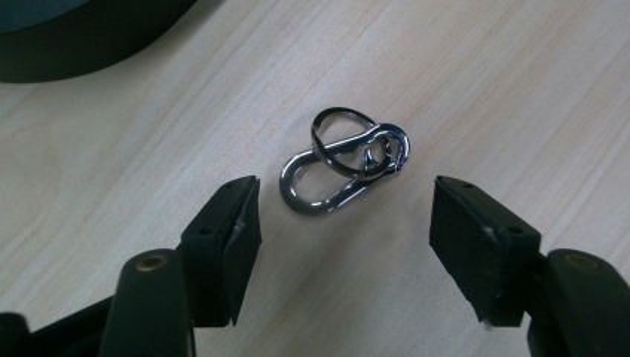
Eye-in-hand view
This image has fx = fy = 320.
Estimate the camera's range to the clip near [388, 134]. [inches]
4.7
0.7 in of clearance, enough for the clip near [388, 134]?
No.
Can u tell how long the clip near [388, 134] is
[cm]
4.7
